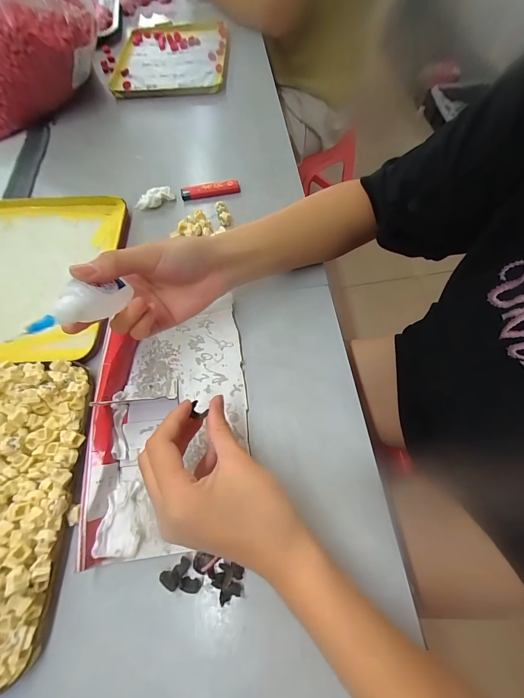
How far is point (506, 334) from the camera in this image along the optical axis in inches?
10.00

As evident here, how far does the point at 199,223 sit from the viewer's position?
375mm

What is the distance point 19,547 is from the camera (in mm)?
220

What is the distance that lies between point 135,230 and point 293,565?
421mm

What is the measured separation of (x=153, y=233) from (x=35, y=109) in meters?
0.310

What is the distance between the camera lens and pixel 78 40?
0.421 metres

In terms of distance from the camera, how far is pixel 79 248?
1.222ft

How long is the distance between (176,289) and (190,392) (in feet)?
0.325

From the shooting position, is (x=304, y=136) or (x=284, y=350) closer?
(x=284, y=350)

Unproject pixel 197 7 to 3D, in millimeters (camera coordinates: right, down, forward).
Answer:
(-143, -756, 661)

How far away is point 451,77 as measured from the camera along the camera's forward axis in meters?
1.602

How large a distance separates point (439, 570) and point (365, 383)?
0.244 m

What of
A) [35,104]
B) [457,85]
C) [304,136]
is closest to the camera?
[35,104]

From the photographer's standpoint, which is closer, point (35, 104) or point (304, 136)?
point (35, 104)

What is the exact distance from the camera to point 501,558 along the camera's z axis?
1.116 feet

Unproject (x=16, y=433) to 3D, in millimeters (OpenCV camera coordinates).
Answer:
(-221, 76, 269)

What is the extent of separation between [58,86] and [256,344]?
53.3 cm

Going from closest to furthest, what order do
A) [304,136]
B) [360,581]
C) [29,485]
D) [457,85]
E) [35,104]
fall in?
1. [360,581]
2. [29,485]
3. [35,104]
4. [304,136]
5. [457,85]

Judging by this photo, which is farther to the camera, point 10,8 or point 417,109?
point 417,109

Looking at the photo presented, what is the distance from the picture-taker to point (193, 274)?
0.255m

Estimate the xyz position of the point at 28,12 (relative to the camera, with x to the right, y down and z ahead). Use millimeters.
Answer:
(-300, -432, 383)

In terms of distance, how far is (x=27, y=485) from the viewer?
0.819ft

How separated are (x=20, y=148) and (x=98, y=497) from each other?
57.1 cm
